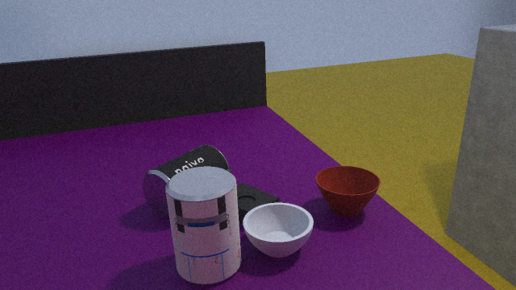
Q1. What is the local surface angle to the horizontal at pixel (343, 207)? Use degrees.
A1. 61

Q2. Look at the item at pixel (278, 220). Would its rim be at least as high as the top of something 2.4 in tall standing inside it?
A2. No.

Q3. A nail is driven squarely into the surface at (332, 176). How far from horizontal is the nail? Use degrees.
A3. 23

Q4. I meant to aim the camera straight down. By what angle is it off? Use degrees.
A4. 68

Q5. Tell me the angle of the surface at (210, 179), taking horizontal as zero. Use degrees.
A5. 0

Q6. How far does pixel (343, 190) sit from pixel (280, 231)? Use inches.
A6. 5.1

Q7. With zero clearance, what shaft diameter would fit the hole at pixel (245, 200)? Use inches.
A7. 1.1

